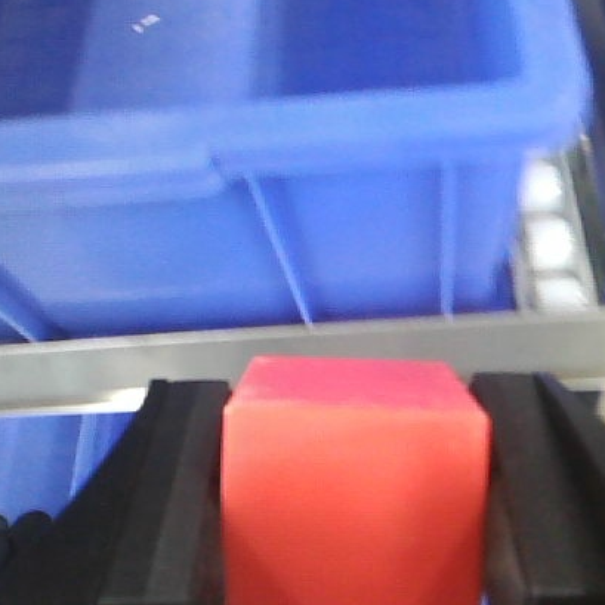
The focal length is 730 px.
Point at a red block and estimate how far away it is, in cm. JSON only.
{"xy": [352, 477], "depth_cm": 9.5}
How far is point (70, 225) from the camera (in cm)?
28.4
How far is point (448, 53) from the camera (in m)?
0.464
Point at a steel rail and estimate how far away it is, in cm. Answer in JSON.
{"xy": [320, 340], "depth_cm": 35.7}
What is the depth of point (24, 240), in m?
0.295
